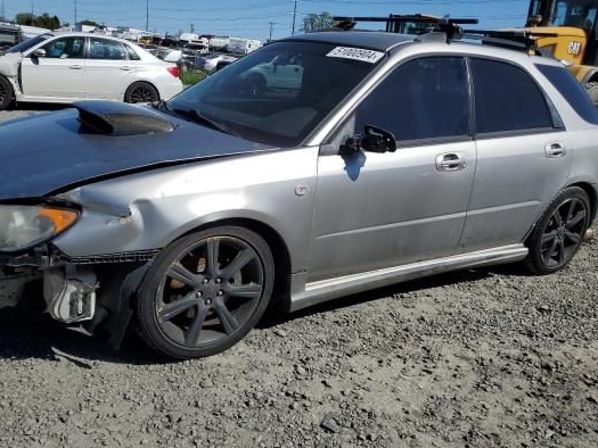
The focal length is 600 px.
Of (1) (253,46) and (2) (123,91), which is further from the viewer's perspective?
(1) (253,46)

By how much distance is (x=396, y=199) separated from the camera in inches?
136

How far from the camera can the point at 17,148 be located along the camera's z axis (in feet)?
10.1

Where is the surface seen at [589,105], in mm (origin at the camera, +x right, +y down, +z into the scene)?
(2296, -942, 4762)

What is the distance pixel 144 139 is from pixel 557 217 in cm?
321

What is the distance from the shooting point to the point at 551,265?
188 inches

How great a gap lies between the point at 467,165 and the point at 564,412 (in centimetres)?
152

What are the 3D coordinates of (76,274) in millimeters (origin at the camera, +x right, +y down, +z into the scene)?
(-978, 223, 2618)

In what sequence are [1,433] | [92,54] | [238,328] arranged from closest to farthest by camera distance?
[1,433] < [238,328] < [92,54]

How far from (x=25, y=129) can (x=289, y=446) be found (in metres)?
2.34

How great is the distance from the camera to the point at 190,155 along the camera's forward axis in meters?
2.88

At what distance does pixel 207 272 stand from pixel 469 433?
4.67 feet

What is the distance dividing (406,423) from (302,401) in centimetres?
48

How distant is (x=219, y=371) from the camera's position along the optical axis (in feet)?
9.77

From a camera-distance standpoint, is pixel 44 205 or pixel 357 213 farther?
pixel 357 213

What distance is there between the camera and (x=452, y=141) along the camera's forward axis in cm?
372

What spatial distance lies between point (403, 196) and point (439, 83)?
0.82 m

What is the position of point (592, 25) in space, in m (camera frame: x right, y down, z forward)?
(5.26, -3.56, 10.75)

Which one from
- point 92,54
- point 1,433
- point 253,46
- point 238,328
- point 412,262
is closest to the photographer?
point 1,433

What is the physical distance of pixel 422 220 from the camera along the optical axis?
3641 millimetres

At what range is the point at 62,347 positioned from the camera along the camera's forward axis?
9.85ft

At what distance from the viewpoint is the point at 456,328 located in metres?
3.76
